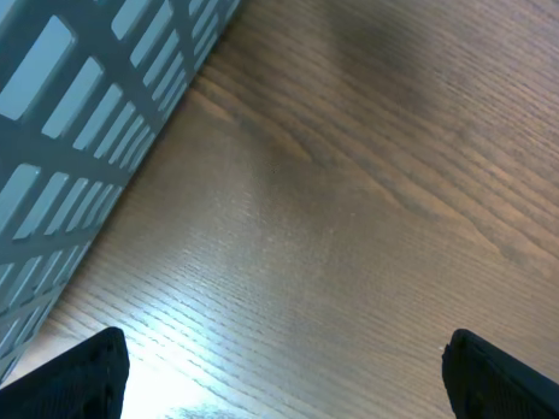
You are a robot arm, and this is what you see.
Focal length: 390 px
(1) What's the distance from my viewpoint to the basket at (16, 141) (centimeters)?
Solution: 10.2 cm
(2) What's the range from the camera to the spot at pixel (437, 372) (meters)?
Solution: 0.288 m
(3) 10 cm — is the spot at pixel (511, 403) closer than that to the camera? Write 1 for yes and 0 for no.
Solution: 1
